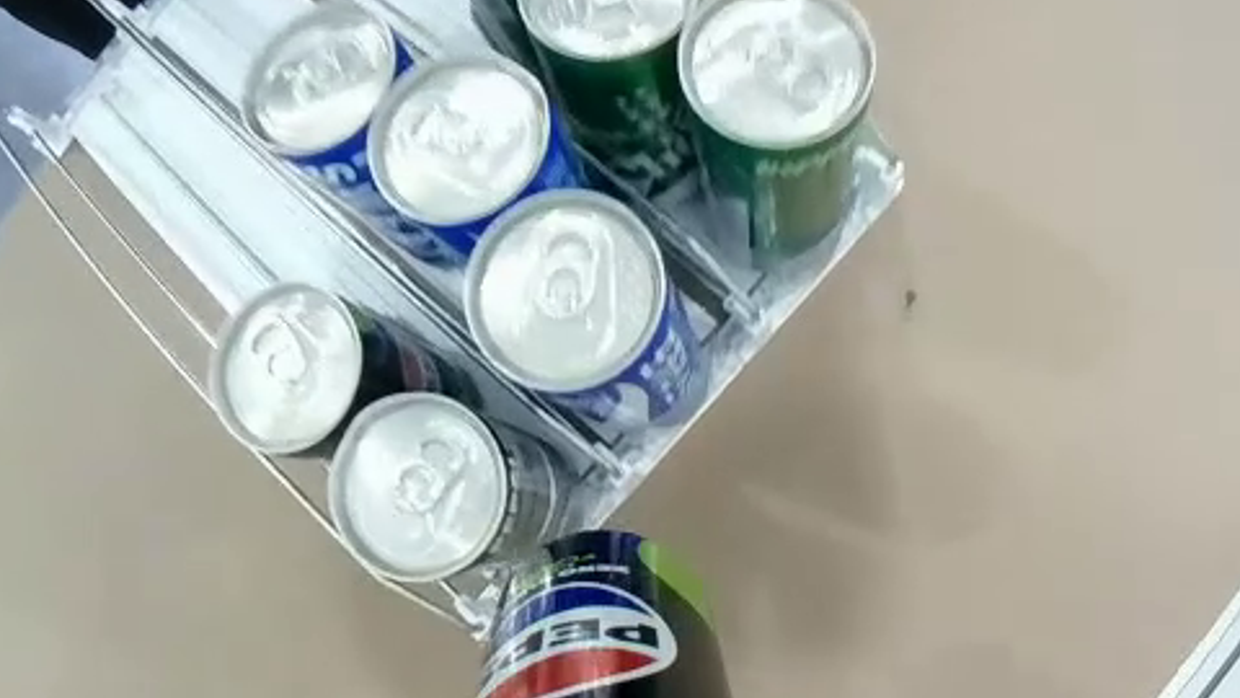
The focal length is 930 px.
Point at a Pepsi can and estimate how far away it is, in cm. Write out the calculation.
Position in the image: (471, 138)
Opposite edges: (388, 199), (544, 93)
Size in pixels = sqrt((544 - 388)^2 + (199 - 93)^2) = 189 px
Real size: about 5.2 cm
Distance = focal length * real size / size in pixels = 930 * 5.2 / 189 = 25.6 cm
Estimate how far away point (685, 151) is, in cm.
30.1
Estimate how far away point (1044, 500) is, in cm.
34.2
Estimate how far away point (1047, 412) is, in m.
0.34
